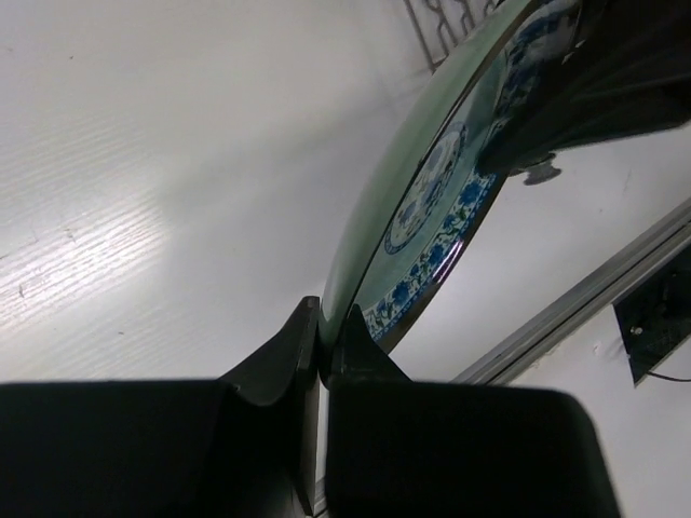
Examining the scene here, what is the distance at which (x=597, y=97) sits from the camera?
0.148 m

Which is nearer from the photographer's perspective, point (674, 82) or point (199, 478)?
point (199, 478)

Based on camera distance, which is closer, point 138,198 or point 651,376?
point 138,198

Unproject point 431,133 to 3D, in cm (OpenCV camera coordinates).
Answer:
(2.1, -3.3, 10.6)

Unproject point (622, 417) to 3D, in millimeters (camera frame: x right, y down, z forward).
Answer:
(351, 196, 532)

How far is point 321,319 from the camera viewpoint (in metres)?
0.120

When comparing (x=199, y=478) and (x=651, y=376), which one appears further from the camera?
(x=651, y=376)

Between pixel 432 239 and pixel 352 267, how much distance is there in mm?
84

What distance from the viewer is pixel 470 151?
16.4 centimetres

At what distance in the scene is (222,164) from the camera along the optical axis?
0.332 metres

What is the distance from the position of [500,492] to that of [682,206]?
677 millimetres

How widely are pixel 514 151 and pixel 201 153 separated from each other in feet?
0.800

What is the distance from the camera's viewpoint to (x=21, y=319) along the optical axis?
0.959ft

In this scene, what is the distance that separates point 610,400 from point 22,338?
0.611 meters

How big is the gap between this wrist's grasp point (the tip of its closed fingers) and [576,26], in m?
0.139

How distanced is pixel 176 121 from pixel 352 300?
267 mm

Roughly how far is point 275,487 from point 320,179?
12.42 inches

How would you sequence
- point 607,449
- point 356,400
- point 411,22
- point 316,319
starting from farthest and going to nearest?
point 607,449
point 411,22
point 316,319
point 356,400

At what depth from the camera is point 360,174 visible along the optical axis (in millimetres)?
375

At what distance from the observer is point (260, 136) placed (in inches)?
13.40

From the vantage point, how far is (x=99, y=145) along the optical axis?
30.0 cm

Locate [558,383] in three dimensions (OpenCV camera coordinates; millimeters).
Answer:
(245, 139, 484)

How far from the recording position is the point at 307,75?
0.350m

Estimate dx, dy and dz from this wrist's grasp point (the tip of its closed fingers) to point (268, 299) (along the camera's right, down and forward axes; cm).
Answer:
(-5.9, 1.4, 20.7)

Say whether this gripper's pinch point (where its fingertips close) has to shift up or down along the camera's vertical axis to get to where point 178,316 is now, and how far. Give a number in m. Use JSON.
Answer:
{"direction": "down", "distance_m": 0.025}

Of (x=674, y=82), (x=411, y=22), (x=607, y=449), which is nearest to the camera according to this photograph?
(x=674, y=82)

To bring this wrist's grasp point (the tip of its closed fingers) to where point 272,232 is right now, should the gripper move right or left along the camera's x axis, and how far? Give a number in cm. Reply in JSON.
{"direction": "left", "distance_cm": 5.4}
